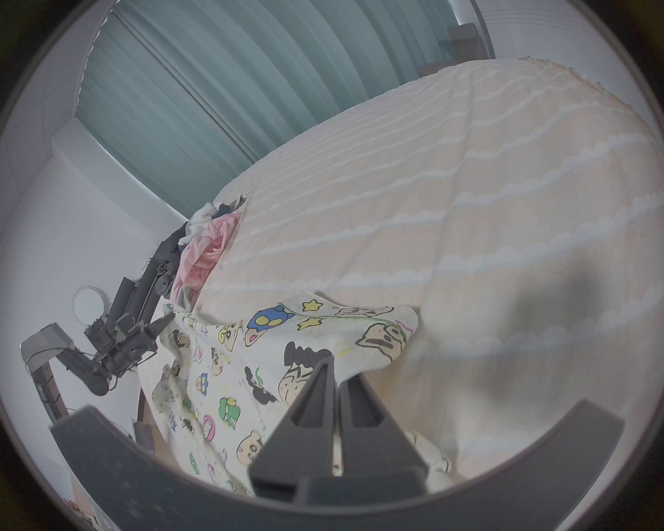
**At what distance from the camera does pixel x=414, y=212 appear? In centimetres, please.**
20.7 centimetres

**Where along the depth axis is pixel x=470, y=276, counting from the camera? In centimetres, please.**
13.7 centimetres

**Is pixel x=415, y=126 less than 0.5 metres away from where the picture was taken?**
yes

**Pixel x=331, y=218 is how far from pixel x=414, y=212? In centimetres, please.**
13.3 centimetres

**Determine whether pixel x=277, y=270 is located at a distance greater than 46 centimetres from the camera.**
no

